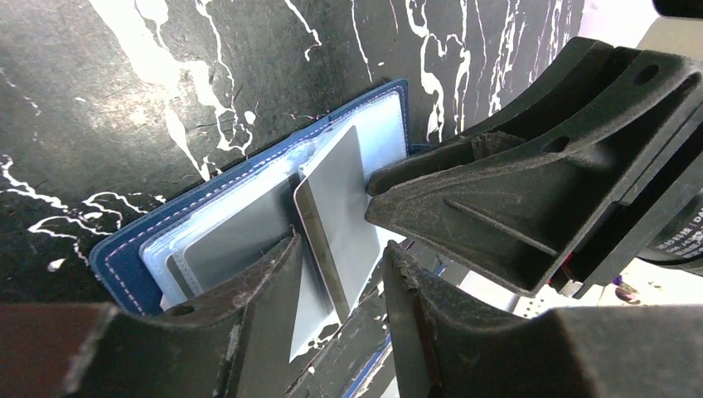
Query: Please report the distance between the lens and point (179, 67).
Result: 10.5 centimetres from the camera.
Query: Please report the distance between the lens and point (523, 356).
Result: Point (523, 356) sits about 3.8 centimetres away.
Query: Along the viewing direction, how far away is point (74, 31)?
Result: 8.4 centimetres.
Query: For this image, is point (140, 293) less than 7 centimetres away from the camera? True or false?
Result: False.
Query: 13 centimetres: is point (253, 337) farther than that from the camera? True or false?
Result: False.
